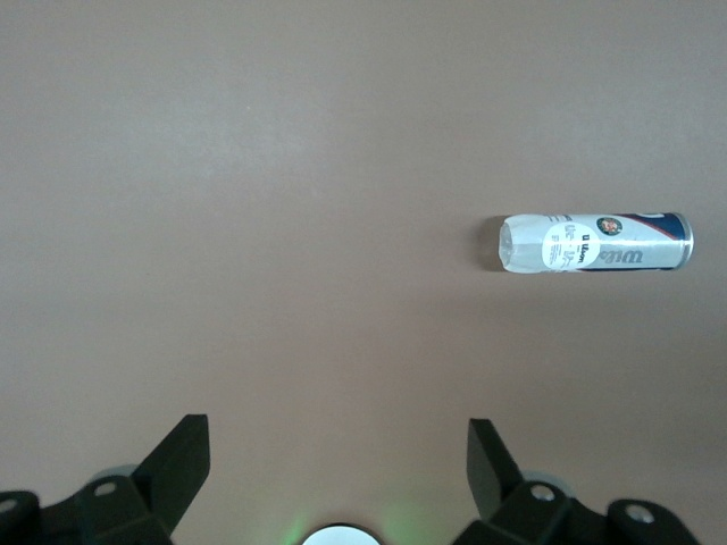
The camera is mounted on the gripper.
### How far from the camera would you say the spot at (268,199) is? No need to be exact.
Around 595 mm

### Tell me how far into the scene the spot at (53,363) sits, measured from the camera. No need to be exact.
Around 655 mm

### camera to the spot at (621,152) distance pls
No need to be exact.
Around 571 mm

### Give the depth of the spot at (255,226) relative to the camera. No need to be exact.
Around 604 mm

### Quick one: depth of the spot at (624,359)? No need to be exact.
Around 633 mm

